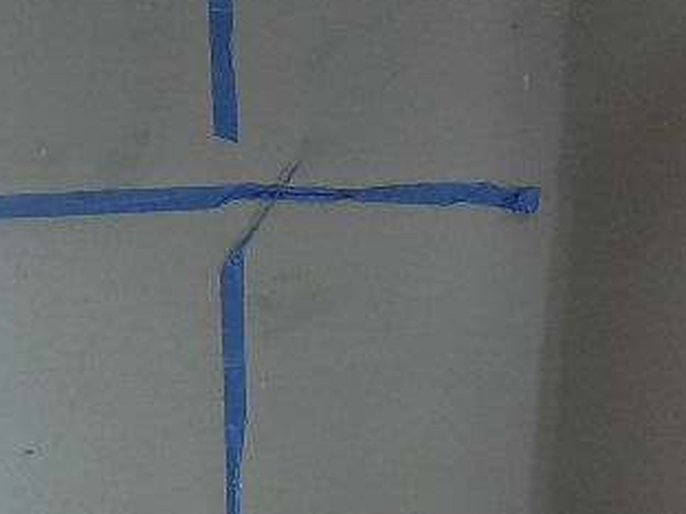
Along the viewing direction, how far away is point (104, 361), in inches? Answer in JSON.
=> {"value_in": 16.9}
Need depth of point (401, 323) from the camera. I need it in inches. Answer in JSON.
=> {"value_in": 17.8}
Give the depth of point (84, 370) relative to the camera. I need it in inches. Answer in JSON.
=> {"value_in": 16.9}
